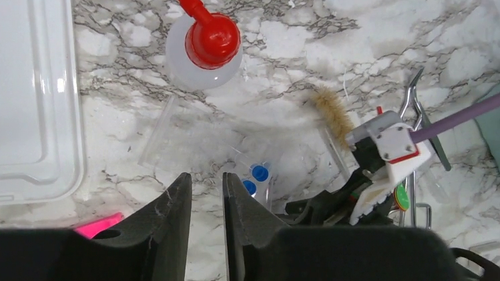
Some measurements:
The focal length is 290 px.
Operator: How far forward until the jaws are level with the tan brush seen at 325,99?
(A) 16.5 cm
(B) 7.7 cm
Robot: (A)
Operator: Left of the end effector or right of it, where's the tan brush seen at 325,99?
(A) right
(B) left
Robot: (A)
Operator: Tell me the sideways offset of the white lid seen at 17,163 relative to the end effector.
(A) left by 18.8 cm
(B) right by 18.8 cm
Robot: (A)
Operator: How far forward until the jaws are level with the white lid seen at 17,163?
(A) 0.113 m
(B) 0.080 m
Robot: (B)
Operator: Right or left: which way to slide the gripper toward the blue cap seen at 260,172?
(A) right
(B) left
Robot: (A)
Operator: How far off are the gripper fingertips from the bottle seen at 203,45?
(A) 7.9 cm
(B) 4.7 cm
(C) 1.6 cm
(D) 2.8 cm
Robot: (A)
